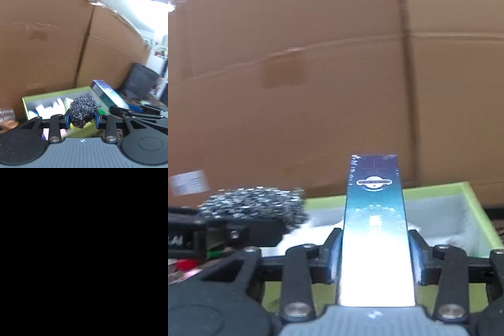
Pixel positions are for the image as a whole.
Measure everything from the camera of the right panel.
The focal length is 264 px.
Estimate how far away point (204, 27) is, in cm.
29.6
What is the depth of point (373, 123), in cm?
36.1
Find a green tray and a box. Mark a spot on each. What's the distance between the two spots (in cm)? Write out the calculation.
Green tray: pixel (481, 214), depth ≈ 28.6 cm
Box: pixel (374, 221), depth ≈ 13.3 cm
Gap across the image ≈ 12.7 cm
Depth gap = 28.6 - 13.3 = 15.3 cm
Straight-line distance = sqrt(gap across the image^2 + depth gap^2) = sqrt(12.7^2 + 15.3^2) = 19.9 cm
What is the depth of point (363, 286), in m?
0.10
